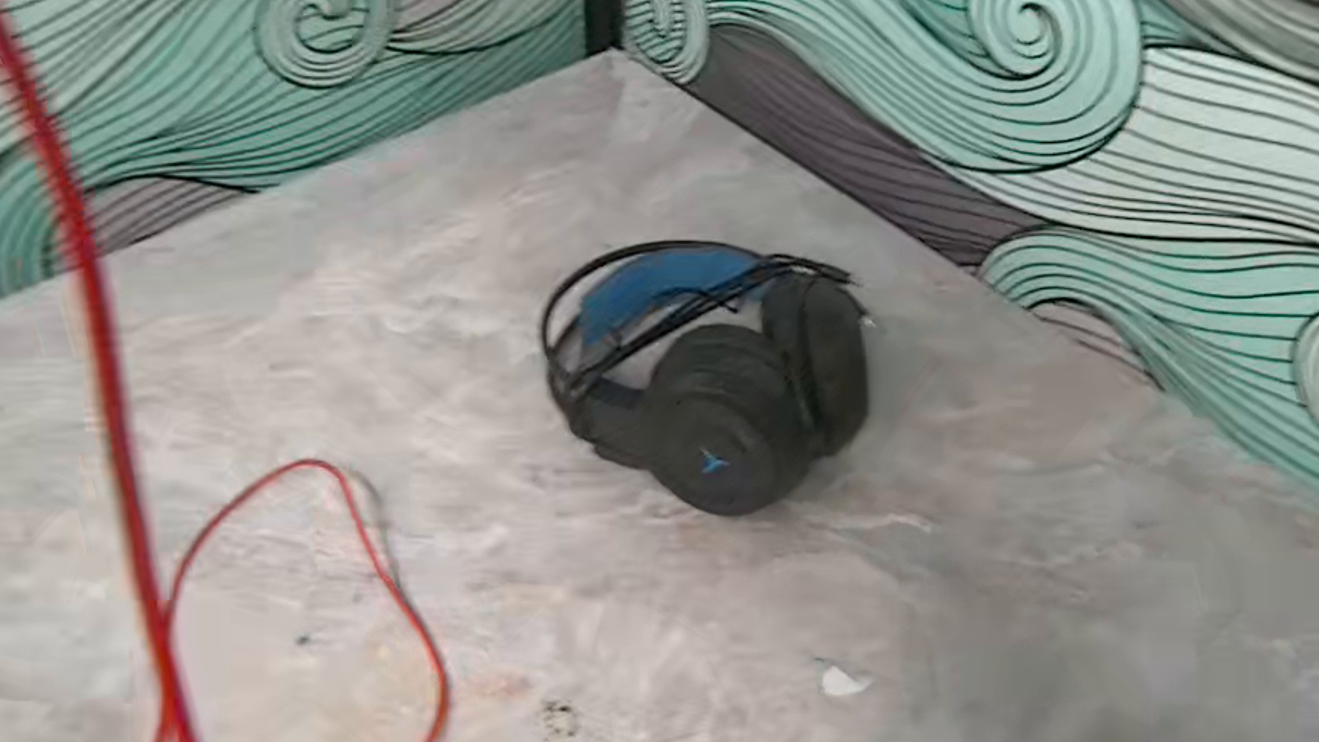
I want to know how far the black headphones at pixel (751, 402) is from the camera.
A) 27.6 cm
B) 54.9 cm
B)

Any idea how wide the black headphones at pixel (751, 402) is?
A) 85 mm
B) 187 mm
B)

